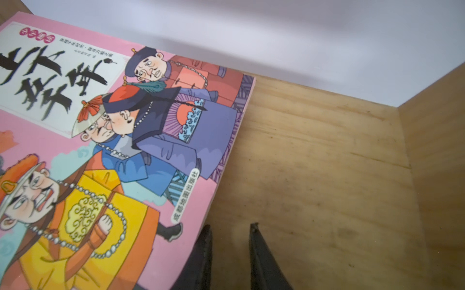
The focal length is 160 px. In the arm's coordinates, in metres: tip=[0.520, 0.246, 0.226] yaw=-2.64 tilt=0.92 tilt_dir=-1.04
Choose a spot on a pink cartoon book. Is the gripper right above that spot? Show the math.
Pink cartoon book: pixel (121, 116)
Where the gripper would land: (229, 234)
Offset right in the image ≈ -0.074 m
Offset up in the image ≈ 0.065 m
Image right, in the arm's axes = (cos(yaw), sin(yaw)) = (cos(-2.64), sin(-2.64)) = (-0.877, -0.481)
Image up, in the arm's axes = (-sin(yaw), cos(yaw)) = (0.481, -0.877)
Move = offset right * image right + offset up * image up = -0.074 * (-0.877, -0.481) + 0.065 * (0.481, -0.877) = (0.096, -0.021) m
New position = tip + move = (0.520, 0.246) + (0.096, -0.021) = (0.616, 0.225) m
Length of the move = sqrt(0.096^2 + (-0.021)^2) = 0.098 m
Lined up (within 0.02 m)? 0.098 >= 0.02, so no
